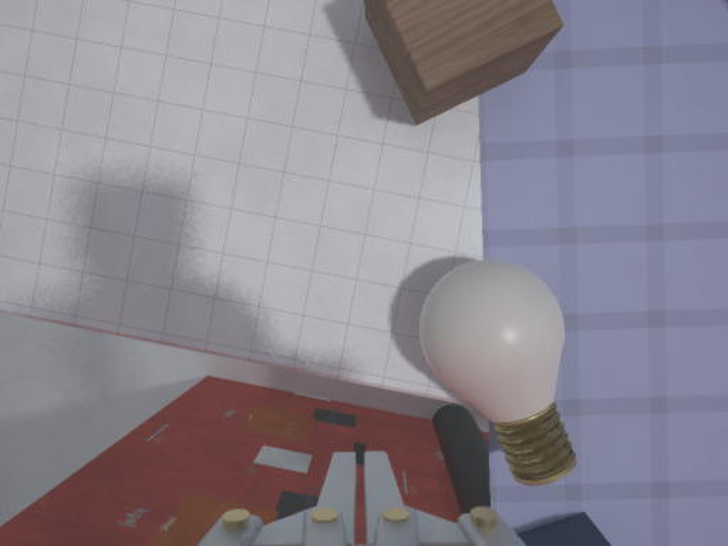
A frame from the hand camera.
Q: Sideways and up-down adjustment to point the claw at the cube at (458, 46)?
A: Move the gripper 3.3 cm right and 12.3 cm up.
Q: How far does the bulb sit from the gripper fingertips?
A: 7.3 cm.
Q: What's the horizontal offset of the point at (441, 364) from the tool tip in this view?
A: 2.9 cm right, approximately.
